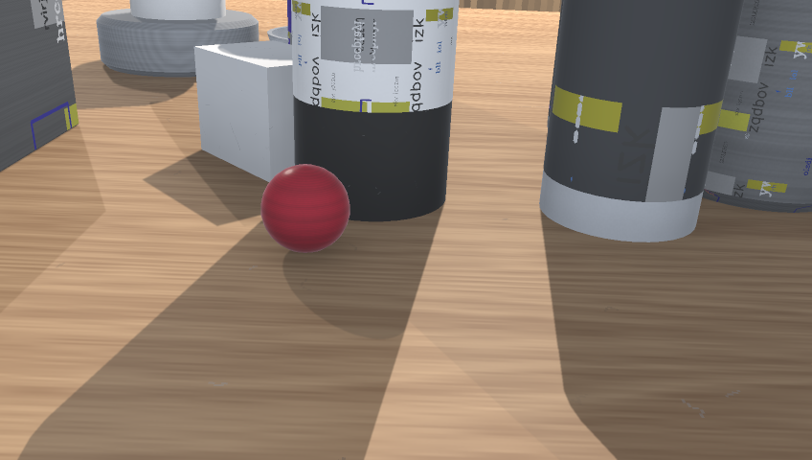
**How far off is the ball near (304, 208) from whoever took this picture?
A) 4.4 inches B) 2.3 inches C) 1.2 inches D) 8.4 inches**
D) 8.4 inches

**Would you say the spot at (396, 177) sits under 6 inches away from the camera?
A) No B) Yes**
A) No

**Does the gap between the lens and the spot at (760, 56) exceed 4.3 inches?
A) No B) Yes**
B) Yes

